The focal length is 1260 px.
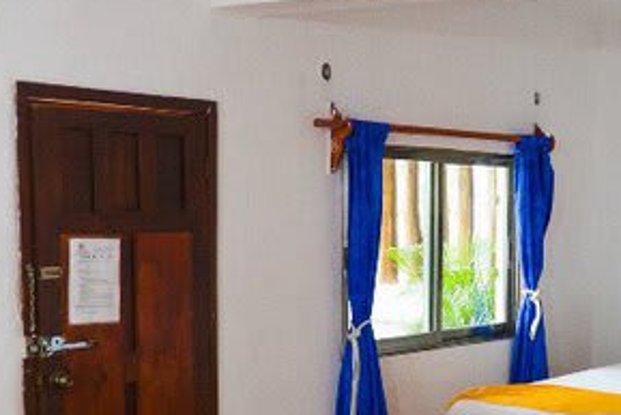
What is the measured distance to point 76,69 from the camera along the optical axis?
4.38 metres

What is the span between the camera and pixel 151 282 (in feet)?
15.1

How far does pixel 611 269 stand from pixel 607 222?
0.28m

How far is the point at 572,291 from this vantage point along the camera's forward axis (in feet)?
23.2

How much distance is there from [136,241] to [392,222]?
178cm

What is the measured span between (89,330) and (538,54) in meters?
3.29

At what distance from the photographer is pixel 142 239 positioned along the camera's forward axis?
15.0 feet

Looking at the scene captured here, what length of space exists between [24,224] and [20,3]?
724 millimetres

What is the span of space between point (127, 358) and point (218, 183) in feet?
2.56

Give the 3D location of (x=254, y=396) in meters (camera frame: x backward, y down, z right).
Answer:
(-5.05, 0.76, -0.22)

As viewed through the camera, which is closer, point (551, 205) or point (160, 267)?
point (160, 267)

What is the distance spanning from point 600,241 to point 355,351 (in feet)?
7.80

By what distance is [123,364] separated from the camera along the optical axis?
14.8 feet

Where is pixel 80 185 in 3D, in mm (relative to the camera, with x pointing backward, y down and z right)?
(-4376, -70, -785)

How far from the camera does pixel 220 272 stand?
4.90m

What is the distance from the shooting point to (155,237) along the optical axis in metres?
4.63

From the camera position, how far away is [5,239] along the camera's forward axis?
4156 mm

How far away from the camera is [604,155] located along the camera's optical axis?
725cm

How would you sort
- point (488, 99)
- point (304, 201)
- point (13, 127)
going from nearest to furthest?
point (13, 127) < point (304, 201) < point (488, 99)

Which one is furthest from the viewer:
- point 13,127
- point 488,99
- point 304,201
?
point 488,99

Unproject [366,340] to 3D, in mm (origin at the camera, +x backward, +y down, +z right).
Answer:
(-5472, 583, 245)

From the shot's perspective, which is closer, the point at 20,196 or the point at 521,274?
the point at 20,196

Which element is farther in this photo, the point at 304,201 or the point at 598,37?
the point at 598,37
